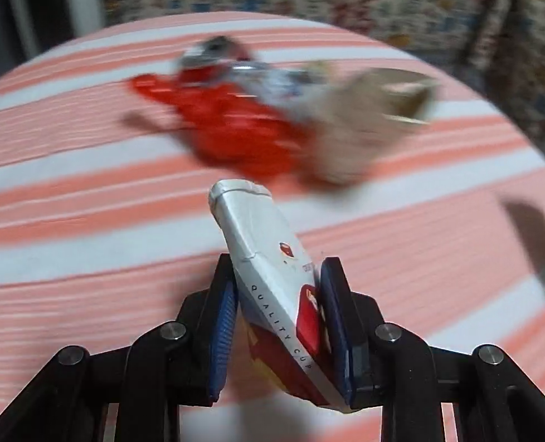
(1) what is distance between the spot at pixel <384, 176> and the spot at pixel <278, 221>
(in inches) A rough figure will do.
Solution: Around 6 in.
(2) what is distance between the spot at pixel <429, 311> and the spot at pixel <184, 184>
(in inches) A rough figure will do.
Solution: Around 7 in.
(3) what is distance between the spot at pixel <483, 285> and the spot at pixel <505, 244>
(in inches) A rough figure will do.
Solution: Around 2 in.
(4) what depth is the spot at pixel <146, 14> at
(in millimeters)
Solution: Around 549 mm.
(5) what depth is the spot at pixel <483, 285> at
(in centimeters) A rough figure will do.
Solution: Around 19 cm.
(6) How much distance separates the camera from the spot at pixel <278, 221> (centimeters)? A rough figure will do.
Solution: Around 12 cm.
